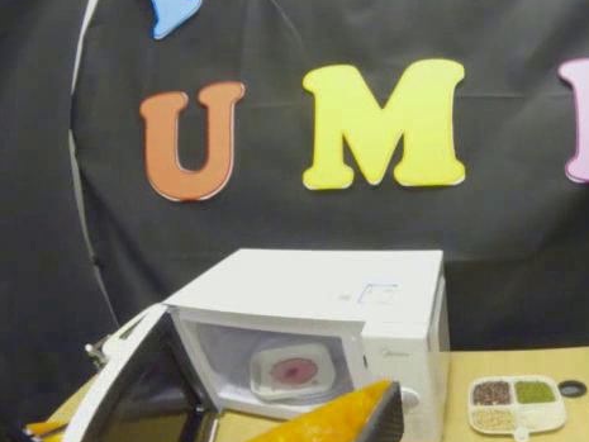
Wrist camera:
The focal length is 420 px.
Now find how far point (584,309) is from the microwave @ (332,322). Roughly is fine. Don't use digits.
sixty-two centimetres

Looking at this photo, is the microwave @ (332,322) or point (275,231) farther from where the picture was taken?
point (275,231)

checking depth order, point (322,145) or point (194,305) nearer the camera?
point (194,305)

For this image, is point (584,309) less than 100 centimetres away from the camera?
yes

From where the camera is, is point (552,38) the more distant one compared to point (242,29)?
no

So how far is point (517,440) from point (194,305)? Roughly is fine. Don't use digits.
fifty-three centimetres

